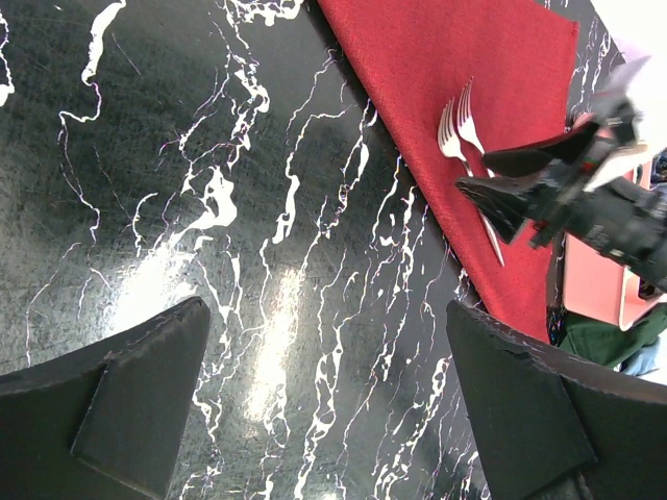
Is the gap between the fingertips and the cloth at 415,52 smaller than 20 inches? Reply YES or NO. YES
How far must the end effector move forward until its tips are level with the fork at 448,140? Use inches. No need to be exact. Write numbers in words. ten inches
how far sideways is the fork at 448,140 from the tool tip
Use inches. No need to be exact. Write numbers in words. four inches right
